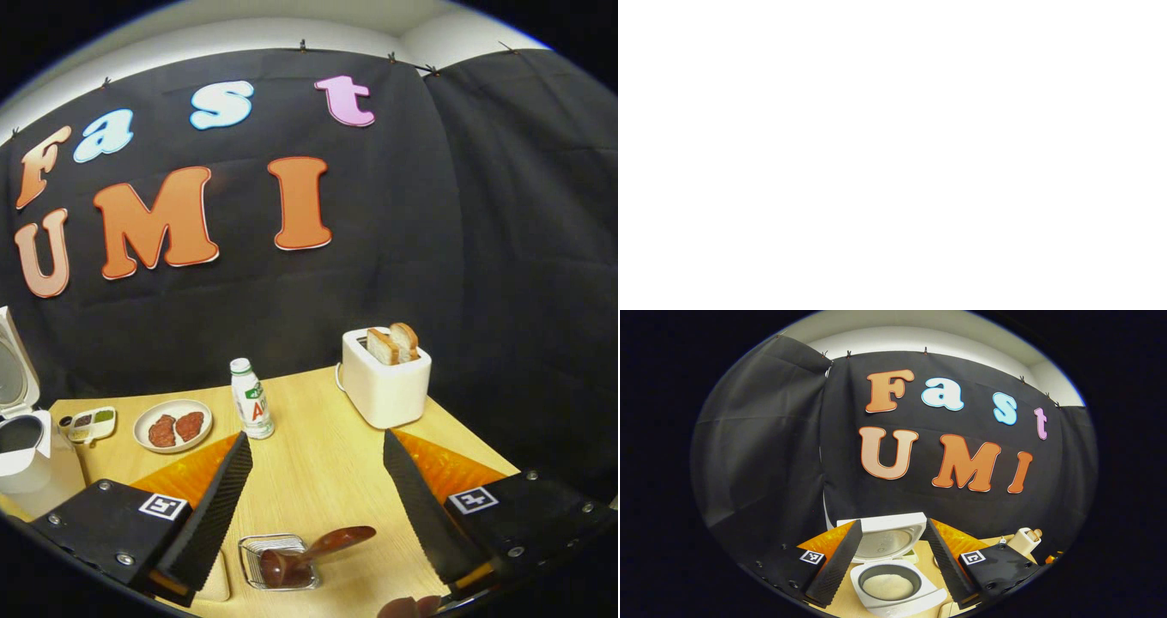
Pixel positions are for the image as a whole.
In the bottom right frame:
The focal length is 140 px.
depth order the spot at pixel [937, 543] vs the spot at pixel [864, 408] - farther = the spot at pixel [864, 408]
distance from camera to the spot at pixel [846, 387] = 69.5 centimeters
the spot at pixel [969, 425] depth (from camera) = 60.2 centimeters
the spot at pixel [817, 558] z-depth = 5.8 centimeters
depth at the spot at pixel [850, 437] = 75.1 centimeters
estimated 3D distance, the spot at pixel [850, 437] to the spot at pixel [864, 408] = 21.1 centimeters
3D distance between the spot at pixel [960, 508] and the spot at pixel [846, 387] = 107.2 centimeters
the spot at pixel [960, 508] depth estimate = 67.0 centimeters
